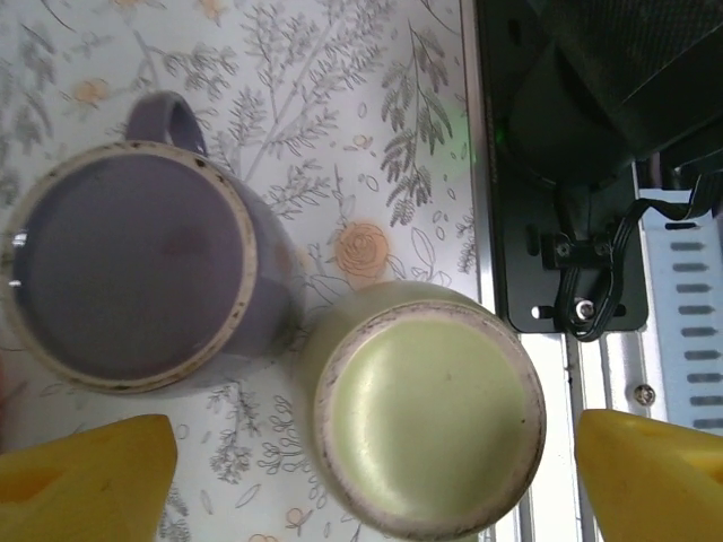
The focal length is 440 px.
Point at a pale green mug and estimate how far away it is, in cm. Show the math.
Position in the image: (424, 424)
Edge pixels: (311, 431), (541, 389)
Size in pixels = √((541 - 311)² + (431 - 389)²) = 234 px
Real size ≈ 5.8 cm
Distance from the camera = focal length · real size / size in pixels = 440 · 5.8 / 234 = 10.9 cm
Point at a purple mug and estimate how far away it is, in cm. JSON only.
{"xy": [130, 271], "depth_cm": 12.5}
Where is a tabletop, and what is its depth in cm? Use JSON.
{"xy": [395, 102], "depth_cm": 22.7}
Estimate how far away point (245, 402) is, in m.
0.203
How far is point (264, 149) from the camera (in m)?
0.221
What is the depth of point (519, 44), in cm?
22.8
